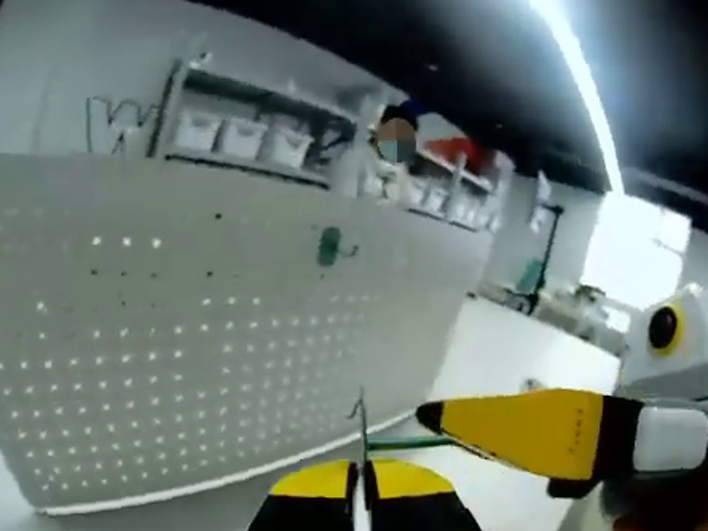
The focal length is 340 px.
The picture puts the white pegboard at (x=160, y=342) at a depth of 0.26 meters.
Pixel (x=487, y=173) lies at roughly 4.85 meters from the camera.
The distance from the white pegboard at (x=160, y=342) to pixel (x=512, y=155) is 5.53 meters.
From the lens, pixel (x=246, y=53) is about 2.42 meters away.
Pixel (x=512, y=155) has a depth from the camera of 4.75 meters.
The picture puts pixel (x=219, y=107) at a depth of 2.38 meters.
